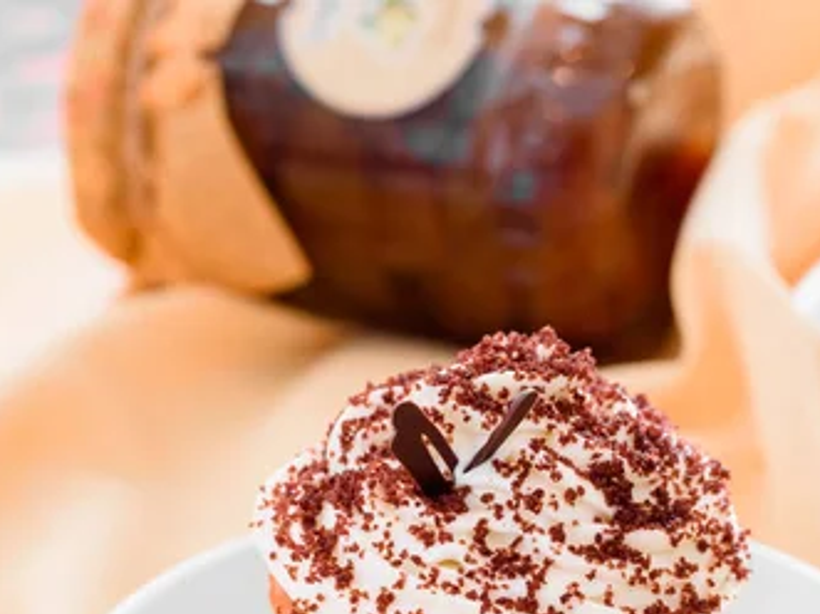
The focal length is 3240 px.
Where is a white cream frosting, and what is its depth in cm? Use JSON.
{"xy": [511, 526], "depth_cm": 51.2}
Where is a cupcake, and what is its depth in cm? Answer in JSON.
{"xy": [501, 602], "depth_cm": 50.4}
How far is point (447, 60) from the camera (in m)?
0.67
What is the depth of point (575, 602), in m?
0.51
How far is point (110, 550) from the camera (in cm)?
61.6
